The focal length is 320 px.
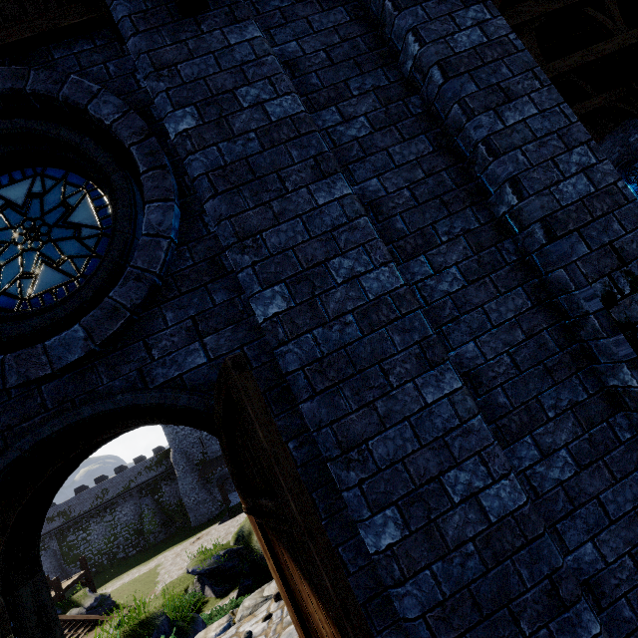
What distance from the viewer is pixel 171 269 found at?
2451 mm

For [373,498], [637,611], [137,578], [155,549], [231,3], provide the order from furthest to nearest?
[155,549] > [137,578] > [231,3] > [637,611] > [373,498]

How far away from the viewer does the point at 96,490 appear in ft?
143

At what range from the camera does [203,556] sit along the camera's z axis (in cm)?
1630

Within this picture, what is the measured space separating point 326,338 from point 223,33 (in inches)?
97.8

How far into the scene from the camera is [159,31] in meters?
2.42

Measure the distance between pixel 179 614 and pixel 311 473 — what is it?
9.75 meters

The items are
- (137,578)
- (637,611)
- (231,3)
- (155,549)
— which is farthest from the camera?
(155,549)

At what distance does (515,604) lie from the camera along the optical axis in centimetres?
178

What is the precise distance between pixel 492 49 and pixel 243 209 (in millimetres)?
2430

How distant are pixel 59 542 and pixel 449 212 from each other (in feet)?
202

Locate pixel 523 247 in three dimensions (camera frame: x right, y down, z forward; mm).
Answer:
(1595, -555, 2484)

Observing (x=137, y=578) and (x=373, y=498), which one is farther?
(x=137, y=578)

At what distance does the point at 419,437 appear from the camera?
6.32 feet

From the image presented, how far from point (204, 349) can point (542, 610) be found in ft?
8.44

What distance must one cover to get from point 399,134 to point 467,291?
4.77ft

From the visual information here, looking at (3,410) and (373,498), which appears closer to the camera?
(373,498)

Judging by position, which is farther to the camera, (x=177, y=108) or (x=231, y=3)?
(x=231, y=3)

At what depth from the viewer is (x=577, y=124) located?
247 centimetres

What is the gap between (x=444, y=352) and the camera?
81.4 inches

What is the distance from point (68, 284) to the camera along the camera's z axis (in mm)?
2602

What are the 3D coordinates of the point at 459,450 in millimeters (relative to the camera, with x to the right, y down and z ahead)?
(846, 791, 1926)

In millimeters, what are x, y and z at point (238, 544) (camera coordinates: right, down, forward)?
(-4284, 12055, 17031)
